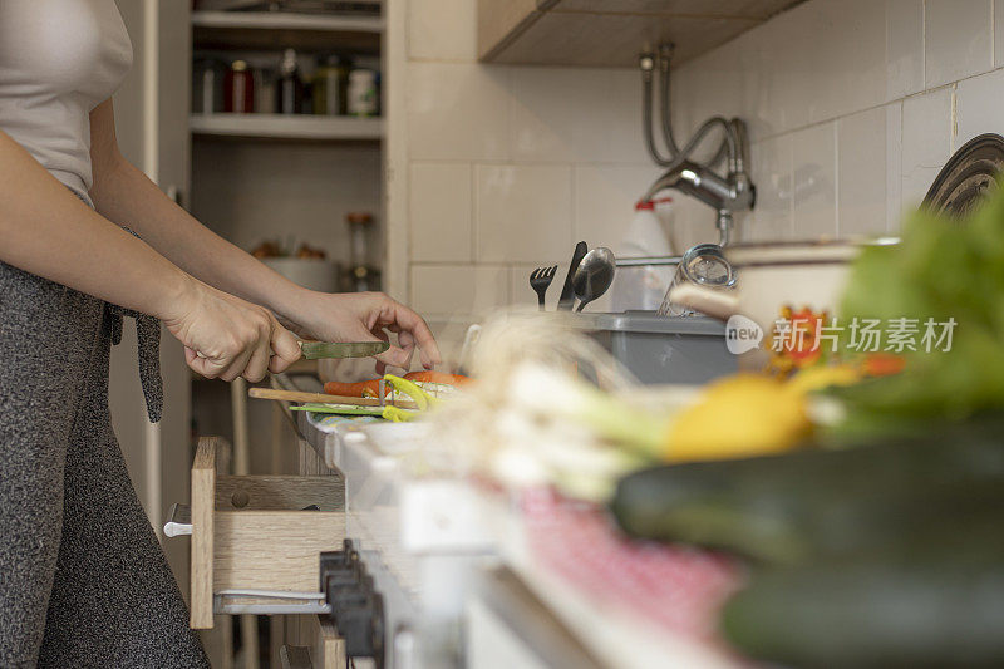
Q: Tell me the actual length of the lemon. Roughly is fine.
A: About 9 cm.
Q: Give me the depth of the lemon. Roughly is fine.
A: About 101 cm.
